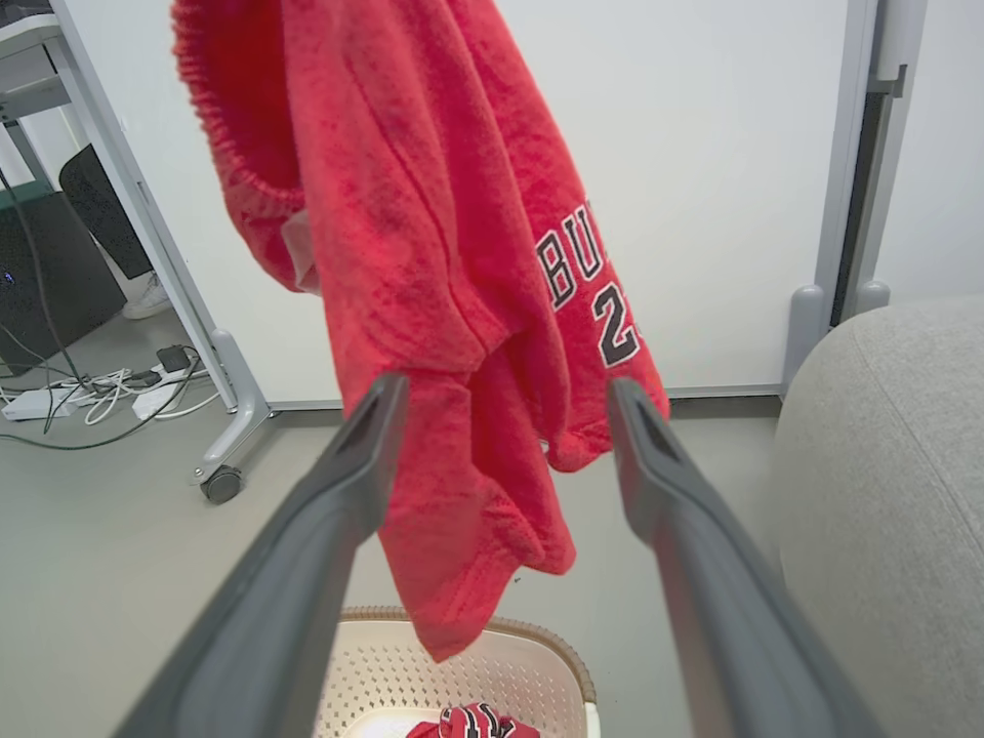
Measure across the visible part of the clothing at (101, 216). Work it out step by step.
Actual size ≈ 42.3 cm
Endpoints: (73, 158), (132, 278)
Size in pixels = √((132 - 73)² + (278 - 158)²) = 134 px
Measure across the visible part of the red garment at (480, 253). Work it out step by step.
Actual size ≈ 8.2 cm
Endpoints: (328, 321), (587, 206)
Size in pixels = √((587 - 328)² + (321 - 206)²) = 283 px
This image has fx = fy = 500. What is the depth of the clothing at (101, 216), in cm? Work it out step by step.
Depth = focal length × actual size / size in pixels = 500 × 42.3 / 134 = 157.8 cm
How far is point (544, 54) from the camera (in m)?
0.582
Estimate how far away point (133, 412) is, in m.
1.183
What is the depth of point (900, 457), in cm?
29.9
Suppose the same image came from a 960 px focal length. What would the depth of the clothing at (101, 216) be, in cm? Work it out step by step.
Depth = focal length × actual size / size in pixels = 960 × 42.3 / 134 = 303.0 cm
